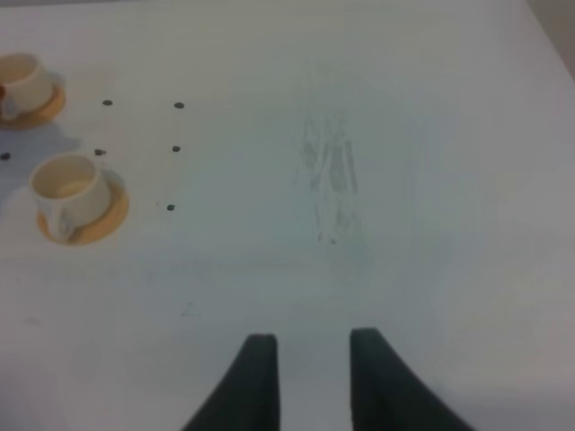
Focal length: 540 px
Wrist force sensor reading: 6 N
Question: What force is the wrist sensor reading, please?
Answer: The wrist force sensor is reading 6 N.

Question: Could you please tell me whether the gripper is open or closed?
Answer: It's open.

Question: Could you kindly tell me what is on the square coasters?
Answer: The coasters are round; cups are on them.

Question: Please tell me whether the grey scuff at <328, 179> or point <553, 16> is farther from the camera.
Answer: Point <553, 16>.

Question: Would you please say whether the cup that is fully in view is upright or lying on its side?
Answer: The cup is standing upright.

